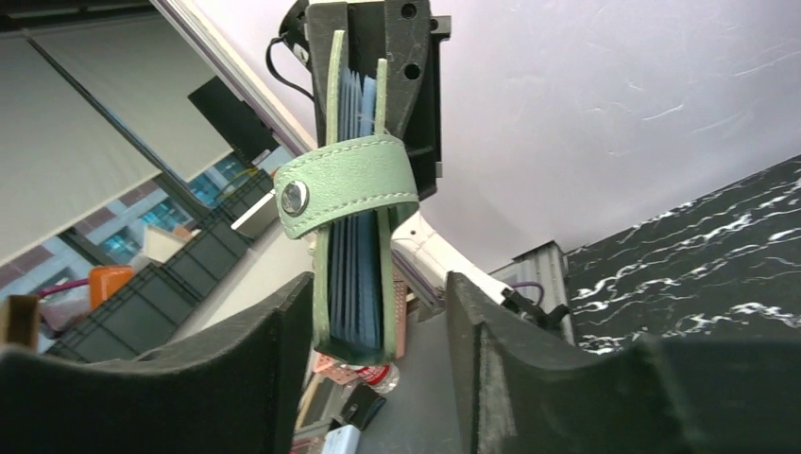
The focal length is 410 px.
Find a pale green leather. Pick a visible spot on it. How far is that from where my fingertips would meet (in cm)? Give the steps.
Where the fingertips would meet: at (379, 279), depth ≈ 14.9 cm
Pale green leather: at (354, 172), depth ≈ 11.4 cm
Forward = object depth - fingertip depth = 11.4 - 14.9 = -3.5 cm
Right of the fingertips ≈ -0.5 cm
Down from the fingertips ≈ -3.4 cm
Straight-line distance = √(forward² + right² + down²) = √((-3.5)² + (-0.5)² + (-3.4)²) = 4.9 cm
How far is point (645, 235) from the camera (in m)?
0.69
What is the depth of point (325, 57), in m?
0.20
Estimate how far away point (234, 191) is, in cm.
293.6
